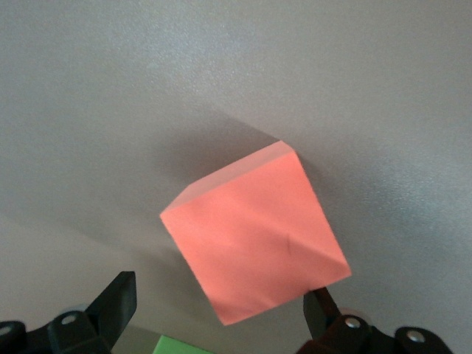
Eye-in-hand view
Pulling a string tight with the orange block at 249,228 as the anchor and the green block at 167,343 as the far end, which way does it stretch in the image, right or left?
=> left
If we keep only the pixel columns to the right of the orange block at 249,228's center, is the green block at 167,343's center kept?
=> no
